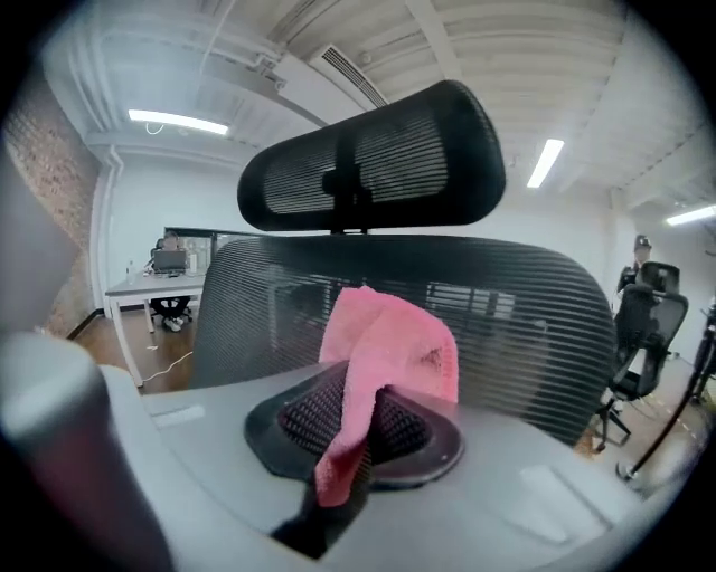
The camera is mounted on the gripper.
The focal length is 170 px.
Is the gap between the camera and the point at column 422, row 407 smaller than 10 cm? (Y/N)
Y
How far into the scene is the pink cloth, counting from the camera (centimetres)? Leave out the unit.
9.3
